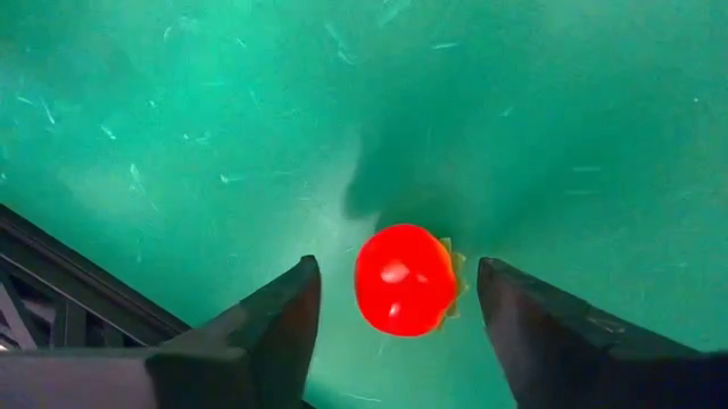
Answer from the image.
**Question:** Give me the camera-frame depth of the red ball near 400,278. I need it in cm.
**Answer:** 9.4

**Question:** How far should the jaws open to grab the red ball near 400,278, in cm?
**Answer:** 2.8

